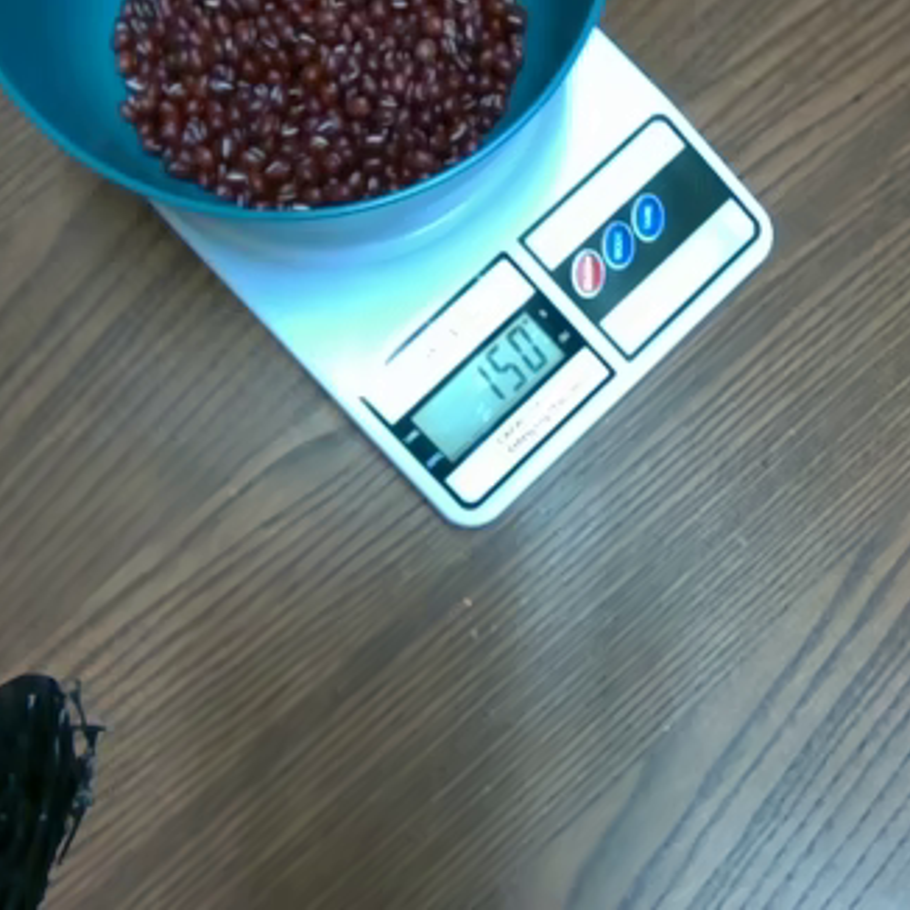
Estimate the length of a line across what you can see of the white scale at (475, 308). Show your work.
Real size ≈ 15.1 cm
Opposite edges: (315, 375), (641, 70)
Apparent size = sqrt((641 - 315)^2 + (375 - 70)^2) = 446 px
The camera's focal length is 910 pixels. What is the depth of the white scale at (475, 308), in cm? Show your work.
Depth = focal length * real size / apparent size = 910 * 15.1 / 446 = 30.8 cm
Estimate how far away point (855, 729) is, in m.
0.312
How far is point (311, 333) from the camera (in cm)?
29.2
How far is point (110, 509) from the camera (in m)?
0.303
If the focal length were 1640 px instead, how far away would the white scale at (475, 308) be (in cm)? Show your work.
Depth = focal length * real size / apparent size = 1640 * 15.1 / 446 = 55.5 cm
